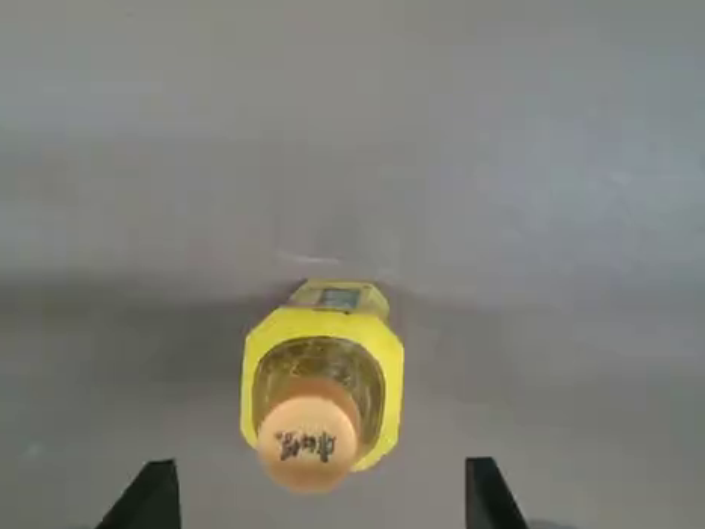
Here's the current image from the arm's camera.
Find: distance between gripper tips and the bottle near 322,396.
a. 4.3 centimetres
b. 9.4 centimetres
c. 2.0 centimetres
c
